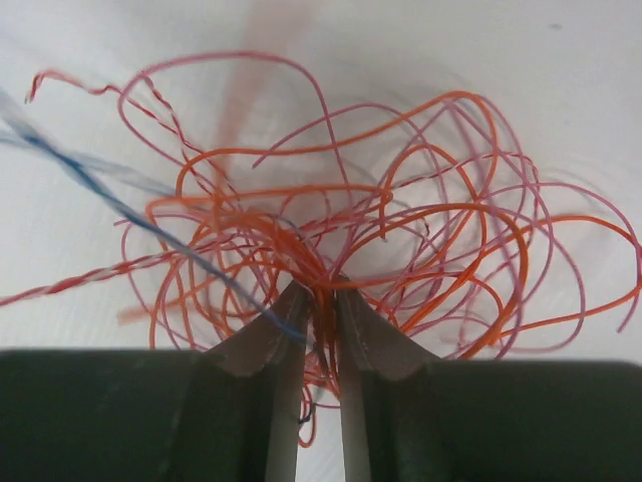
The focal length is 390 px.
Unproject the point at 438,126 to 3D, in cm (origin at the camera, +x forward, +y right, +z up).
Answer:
(16.5, 4.8, 4.7)

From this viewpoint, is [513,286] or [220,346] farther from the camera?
[513,286]

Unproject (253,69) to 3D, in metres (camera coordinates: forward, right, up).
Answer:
(0.159, -0.029, 0.068)

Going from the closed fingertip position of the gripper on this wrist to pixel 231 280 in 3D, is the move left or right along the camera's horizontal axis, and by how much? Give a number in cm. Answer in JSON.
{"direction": "left", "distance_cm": 4.1}

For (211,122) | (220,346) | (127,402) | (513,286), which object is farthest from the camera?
(513,286)

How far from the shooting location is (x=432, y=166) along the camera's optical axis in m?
0.170

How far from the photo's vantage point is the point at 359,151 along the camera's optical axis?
167 millimetres

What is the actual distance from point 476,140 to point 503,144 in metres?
0.012

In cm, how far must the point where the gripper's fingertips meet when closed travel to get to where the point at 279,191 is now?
4.7

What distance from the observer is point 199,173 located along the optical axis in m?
0.167

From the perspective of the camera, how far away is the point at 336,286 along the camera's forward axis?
0.131 metres

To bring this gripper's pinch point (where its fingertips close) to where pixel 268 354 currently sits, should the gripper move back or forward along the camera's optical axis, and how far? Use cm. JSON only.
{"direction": "back", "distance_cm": 7.2}

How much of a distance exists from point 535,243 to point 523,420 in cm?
17.1

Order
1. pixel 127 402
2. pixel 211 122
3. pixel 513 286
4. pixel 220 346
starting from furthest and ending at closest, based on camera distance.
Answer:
pixel 513 286
pixel 211 122
pixel 220 346
pixel 127 402

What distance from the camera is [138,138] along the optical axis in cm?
16.3

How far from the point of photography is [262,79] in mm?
160

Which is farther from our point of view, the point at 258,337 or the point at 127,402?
the point at 258,337

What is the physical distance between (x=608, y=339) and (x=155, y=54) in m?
0.243

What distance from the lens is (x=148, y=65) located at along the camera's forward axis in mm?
158

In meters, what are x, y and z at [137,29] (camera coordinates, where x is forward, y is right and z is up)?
(0.155, -0.074, 0.082)

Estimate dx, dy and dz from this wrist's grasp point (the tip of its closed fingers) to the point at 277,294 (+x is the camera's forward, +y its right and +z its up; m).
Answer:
(0.026, -0.020, -0.008)

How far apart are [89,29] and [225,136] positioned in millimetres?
65

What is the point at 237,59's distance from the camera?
158 millimetres

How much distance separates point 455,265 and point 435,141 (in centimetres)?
5.7

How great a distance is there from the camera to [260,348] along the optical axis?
8.1 centimetres

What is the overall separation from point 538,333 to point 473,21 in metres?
0.143
